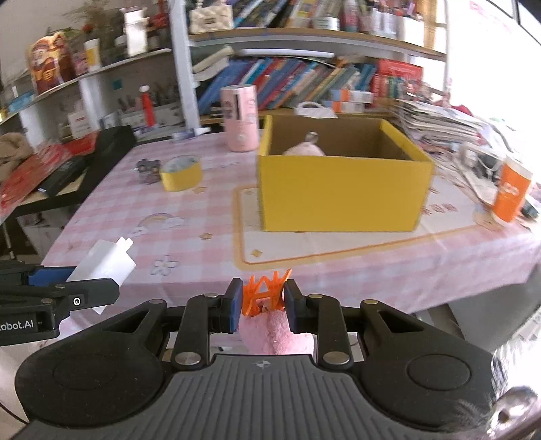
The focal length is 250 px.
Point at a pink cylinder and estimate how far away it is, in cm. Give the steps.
Position in the image: (240, 117)
Opposite edges: (223, 120), (258, 117)
Apparent size = √((258 − 223)² + (120 − 117)²) = 35 px
Actual size ≈ 8.4 cm
Depth = focal length × actual size / apparent size = 250 × 8.4 / 35 = 60.0 cm
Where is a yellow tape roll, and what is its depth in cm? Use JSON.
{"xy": [181, 174], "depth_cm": 46.0}
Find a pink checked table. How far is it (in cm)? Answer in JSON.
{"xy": [189, 217], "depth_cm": 40.8}
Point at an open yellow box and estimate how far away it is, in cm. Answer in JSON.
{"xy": [341, 193], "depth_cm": 31.3}
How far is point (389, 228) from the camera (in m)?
0.343
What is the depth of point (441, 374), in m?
0.041
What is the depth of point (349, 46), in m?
0.755
